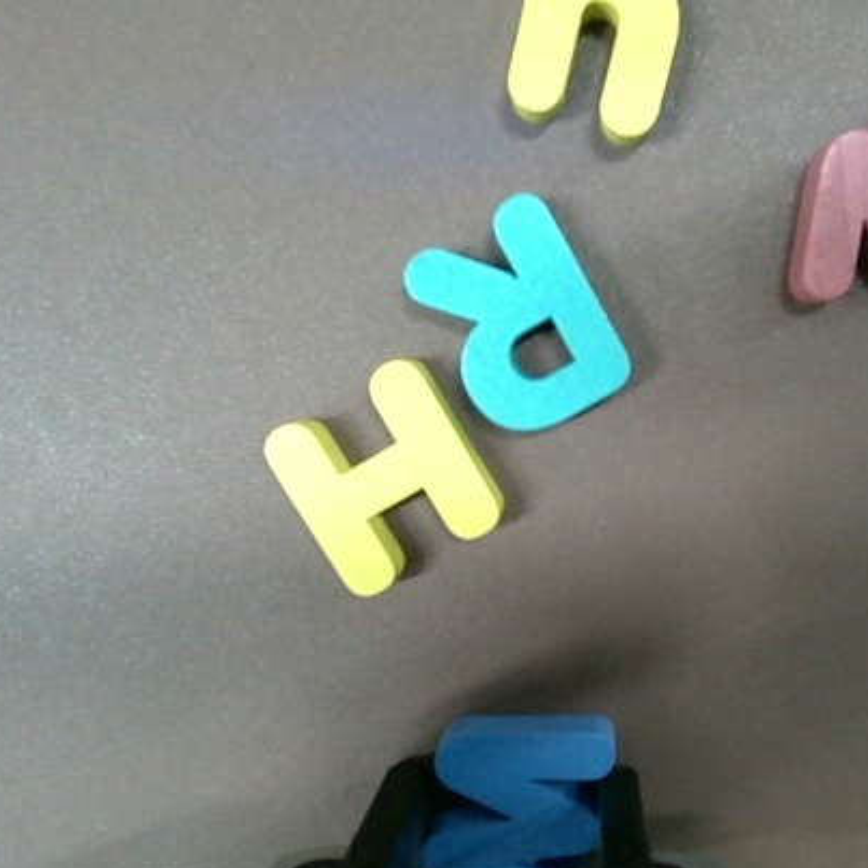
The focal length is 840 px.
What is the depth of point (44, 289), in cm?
13.7
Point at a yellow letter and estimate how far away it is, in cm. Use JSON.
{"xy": [343, 500], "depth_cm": 13.7}
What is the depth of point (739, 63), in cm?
12.9
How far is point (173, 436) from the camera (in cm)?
14.2
